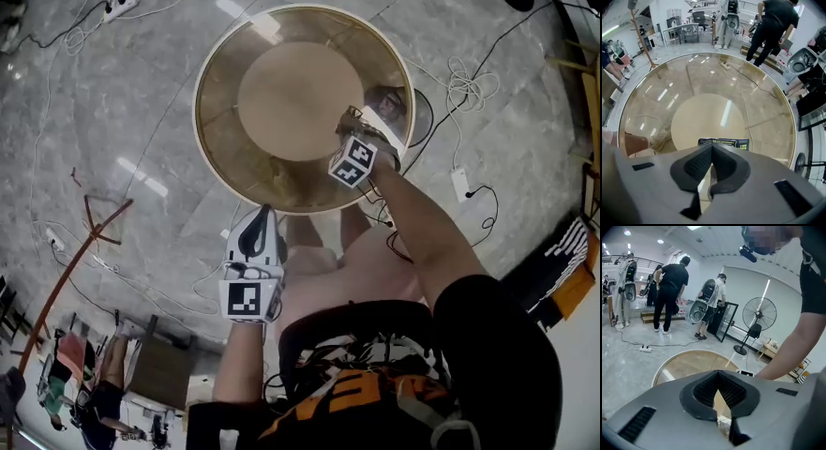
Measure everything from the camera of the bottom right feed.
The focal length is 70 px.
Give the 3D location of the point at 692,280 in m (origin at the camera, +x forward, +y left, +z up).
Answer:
(2.512, 1.059, 2.788)

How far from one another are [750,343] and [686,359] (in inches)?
77.65

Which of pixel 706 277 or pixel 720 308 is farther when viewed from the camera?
pixel 706 277

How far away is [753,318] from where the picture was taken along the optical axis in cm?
131.0

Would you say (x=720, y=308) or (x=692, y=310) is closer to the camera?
(x=692, y=310)

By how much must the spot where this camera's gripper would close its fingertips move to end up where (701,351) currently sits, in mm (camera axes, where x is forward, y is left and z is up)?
(452, 125, -65)

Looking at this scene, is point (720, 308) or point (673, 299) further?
point (720, 308)

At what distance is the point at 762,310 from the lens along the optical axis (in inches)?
46.03

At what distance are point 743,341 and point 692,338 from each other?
156.6cm

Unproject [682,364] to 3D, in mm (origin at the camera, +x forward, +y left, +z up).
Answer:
(461, 240, -206)

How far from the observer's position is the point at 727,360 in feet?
1.898

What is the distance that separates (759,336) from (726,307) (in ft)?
4.266

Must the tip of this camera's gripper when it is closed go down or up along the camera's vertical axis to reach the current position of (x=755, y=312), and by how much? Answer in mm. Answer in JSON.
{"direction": "up", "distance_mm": 614}

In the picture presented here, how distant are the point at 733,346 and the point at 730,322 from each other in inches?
27.39

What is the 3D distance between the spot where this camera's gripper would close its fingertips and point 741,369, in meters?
0.176

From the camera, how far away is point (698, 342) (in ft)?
4.865

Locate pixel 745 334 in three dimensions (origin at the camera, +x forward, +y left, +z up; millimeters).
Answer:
(1957, -1007, 103)

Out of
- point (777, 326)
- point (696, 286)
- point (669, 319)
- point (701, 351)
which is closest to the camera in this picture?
point (701, 351)

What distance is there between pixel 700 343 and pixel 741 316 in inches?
65.08

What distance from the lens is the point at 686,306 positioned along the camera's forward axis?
2.363m

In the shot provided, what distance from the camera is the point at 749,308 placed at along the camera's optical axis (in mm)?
1290

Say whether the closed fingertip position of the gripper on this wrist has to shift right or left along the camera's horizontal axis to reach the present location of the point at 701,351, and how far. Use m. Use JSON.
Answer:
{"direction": "left", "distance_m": 0.122}

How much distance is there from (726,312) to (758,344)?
4.529 ft

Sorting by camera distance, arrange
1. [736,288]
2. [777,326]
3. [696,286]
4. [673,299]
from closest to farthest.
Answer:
[673,299], [777,326], [736,288], [696,286]

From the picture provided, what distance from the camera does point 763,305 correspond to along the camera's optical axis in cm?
112.1

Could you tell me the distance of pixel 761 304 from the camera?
1145 mm

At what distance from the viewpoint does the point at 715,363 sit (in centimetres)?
59.1
